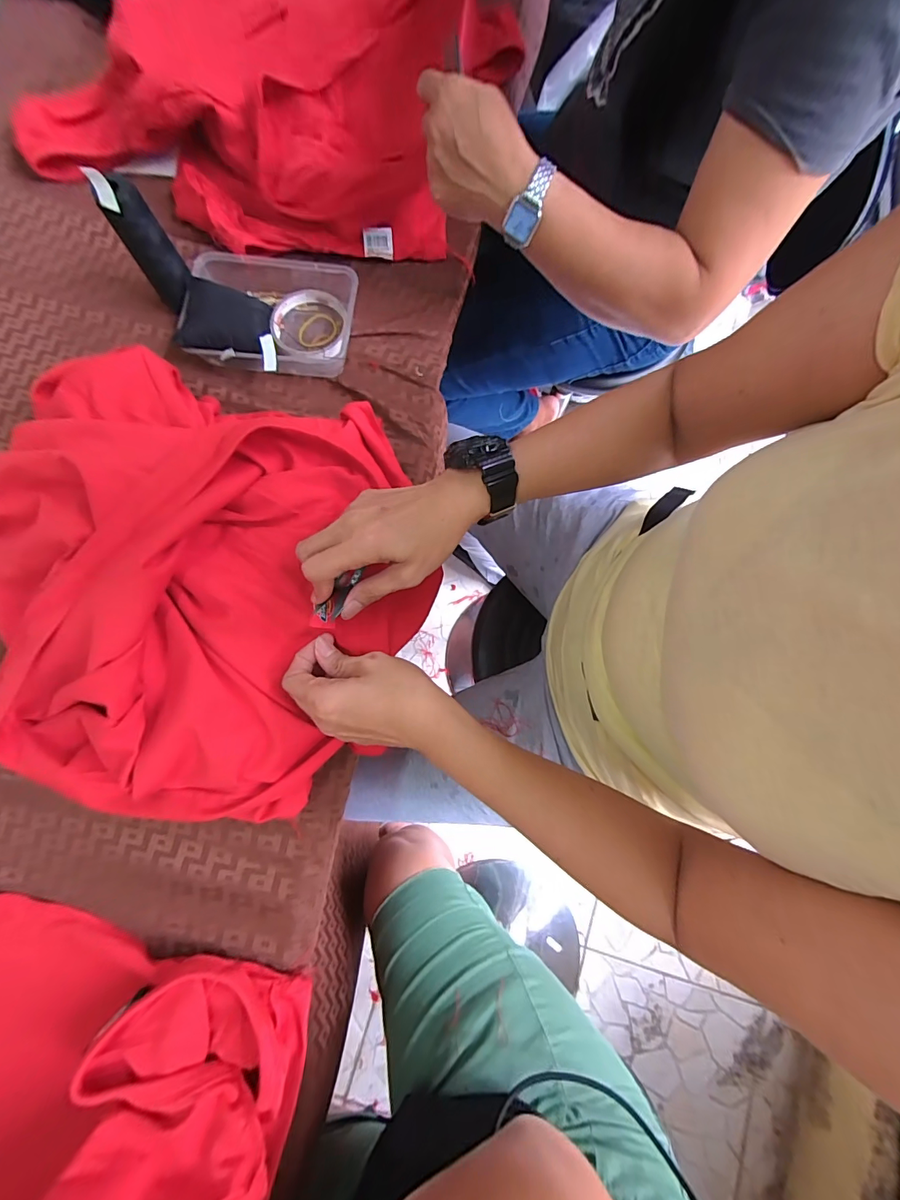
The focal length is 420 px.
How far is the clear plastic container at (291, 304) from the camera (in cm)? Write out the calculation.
Endpoints: (192, 273), (357, 273)
Real size ≈ 17.7 cm
Apparent size = 357 − 192 = 165 px
Distance = focal length × real size ÷ apparent size = 420 × 17.7 ÷ 165 = 45.1 cm
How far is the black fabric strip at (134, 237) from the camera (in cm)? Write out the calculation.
Endpoints: (83, 167), (180, 312)
Real size ≈ 17.0 cm
Apparent size = √((180 − 83)² + (312 − 167)²) = 174 px
Distance = focal length × real size ÷ apparent size = 420 × 17.0 ÷ 174 = 41.0 cm
